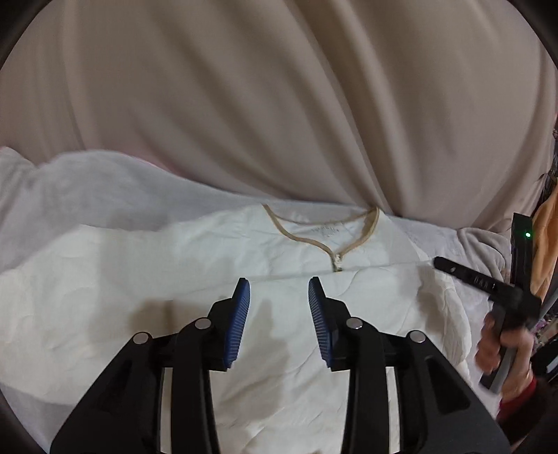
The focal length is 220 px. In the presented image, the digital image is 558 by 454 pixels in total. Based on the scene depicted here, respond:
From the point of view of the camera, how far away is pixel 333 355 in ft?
0.221

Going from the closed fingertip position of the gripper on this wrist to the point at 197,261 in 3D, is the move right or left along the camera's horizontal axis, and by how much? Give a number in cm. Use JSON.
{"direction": "left", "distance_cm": 10.1}

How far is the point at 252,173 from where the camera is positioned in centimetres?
32.1

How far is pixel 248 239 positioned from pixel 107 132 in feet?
0.926

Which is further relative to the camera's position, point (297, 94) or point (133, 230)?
point (133, 230)

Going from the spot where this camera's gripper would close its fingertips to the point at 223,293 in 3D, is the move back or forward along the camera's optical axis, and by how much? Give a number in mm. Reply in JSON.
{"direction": "forward", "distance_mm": 93}

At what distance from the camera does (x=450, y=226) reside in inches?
18.77

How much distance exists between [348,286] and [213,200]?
236 millimetres

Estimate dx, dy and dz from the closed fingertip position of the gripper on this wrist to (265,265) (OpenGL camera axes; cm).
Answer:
(-1.8, -1.1, -13.1)

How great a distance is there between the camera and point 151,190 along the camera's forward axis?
28.2 cm

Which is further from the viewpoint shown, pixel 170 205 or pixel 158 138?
pixel 170 205

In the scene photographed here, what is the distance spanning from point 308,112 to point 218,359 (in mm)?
265

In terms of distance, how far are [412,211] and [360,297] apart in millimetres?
292

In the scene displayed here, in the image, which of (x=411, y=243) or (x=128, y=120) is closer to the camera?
(x=128, y=120)

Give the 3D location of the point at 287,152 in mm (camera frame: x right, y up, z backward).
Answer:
(10, 106, -292)

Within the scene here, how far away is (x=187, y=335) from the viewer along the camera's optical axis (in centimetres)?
7.1

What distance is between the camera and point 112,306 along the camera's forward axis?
0.599 feet

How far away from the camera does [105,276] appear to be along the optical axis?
0.656 ft

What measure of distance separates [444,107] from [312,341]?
0.366 meters

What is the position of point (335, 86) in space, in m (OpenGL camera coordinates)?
(0.065, 0.167, -0.209)

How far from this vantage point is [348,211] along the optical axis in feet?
1.260

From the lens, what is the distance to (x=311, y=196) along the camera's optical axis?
36.8cm

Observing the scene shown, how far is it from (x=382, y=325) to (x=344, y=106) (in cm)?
27.3

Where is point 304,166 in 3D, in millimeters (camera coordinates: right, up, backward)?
(37, 92, -313)

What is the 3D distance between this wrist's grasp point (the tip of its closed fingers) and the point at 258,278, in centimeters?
11.9
